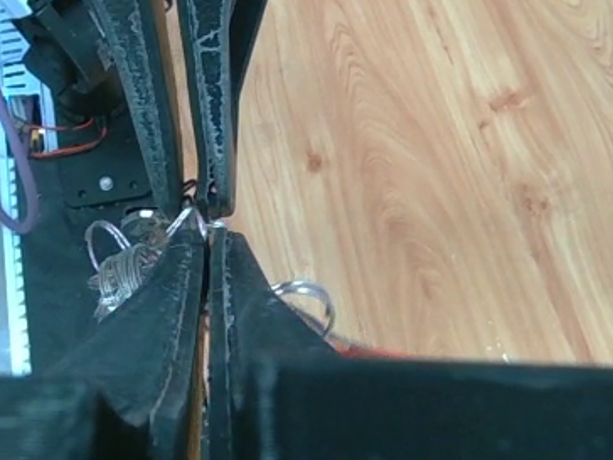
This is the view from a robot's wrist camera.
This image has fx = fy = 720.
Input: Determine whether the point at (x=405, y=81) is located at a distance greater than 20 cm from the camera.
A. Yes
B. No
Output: A. Yes
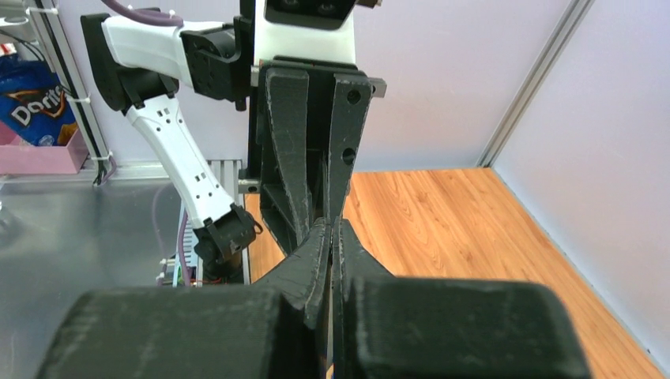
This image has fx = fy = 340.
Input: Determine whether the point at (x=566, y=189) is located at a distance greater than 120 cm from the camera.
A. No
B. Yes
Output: A. No
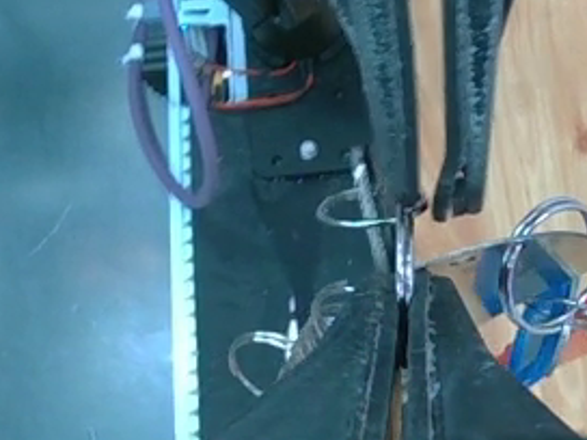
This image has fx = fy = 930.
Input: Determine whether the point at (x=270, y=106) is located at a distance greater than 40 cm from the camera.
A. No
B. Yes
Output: B. Yes
